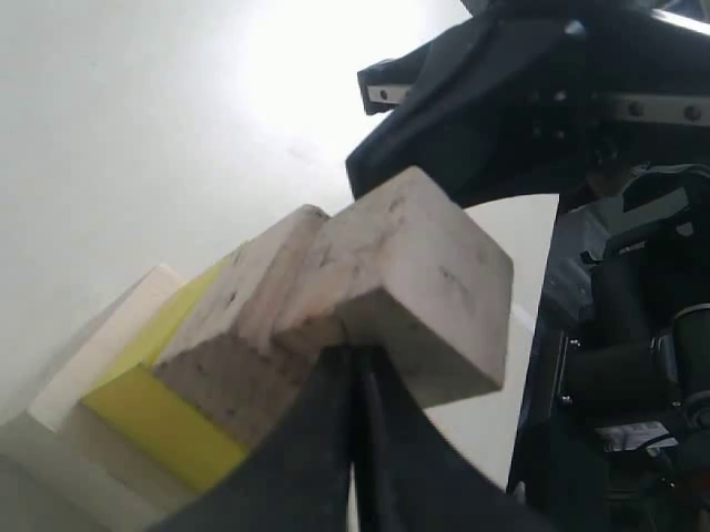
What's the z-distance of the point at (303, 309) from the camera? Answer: 12.3 cm
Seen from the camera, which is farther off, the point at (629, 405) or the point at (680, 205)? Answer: the point at (680, 205)
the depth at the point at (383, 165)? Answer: 16.2 cm
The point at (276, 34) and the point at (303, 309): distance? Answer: 39.7 cm
